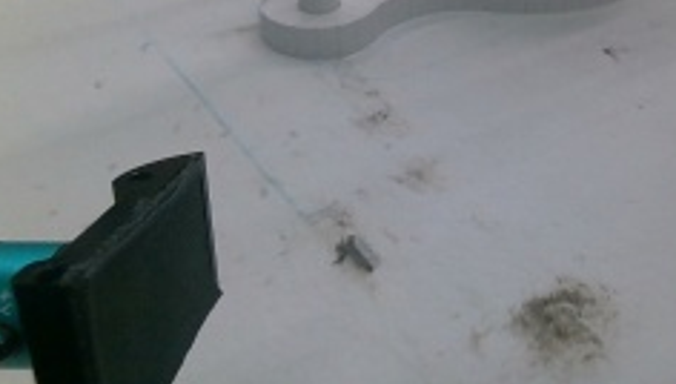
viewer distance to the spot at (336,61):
29 cm
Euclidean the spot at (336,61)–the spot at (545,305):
15 cm
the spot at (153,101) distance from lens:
27 cm
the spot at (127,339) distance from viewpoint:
8 cm
